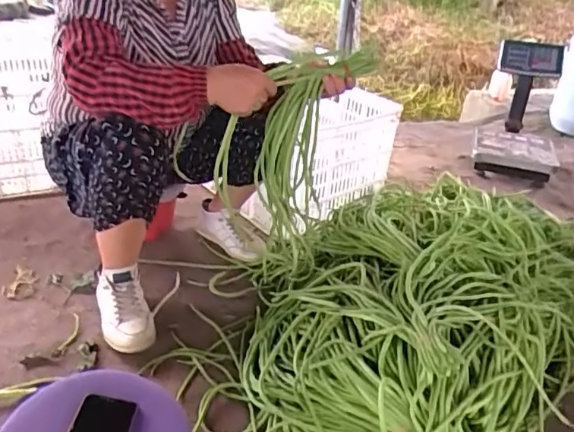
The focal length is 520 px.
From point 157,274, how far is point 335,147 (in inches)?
21.41

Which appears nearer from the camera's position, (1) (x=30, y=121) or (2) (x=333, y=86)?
(2) (x=333, y=86)

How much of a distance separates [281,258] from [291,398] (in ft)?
1.045

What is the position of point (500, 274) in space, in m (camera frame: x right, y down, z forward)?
(0.410, 0.111, 0.993)

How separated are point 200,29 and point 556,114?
201.1cm

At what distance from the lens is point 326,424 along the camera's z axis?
0.822 metres

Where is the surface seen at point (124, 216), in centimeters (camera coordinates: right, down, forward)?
(-28.7, 0.1, 91.2)

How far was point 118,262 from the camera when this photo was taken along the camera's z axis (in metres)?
1.010

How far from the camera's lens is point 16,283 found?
1.119 meters

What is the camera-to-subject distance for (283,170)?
101.7 centimetres

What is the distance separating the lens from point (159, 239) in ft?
4.477

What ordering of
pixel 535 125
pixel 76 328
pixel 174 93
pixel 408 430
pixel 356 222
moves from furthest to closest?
pixel 535 125
pixel 356 222
pixel 76 328
pixel 174 93
pixel 408 430

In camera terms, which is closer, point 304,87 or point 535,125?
point 304,87

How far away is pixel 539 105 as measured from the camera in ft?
8.206

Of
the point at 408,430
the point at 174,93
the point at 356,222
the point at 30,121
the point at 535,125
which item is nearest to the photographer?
the point at 408,430

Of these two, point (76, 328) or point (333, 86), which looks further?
point (76, 328)

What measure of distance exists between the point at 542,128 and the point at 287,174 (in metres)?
1.850

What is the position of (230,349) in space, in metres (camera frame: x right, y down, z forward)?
(-0.112, 0.263, 1.021)

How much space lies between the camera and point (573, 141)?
2.234 meters

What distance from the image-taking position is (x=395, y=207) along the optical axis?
3.713ft

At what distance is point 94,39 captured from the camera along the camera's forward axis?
2.739 ft

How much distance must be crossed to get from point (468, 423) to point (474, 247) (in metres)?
0.338

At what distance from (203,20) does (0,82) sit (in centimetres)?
54.8
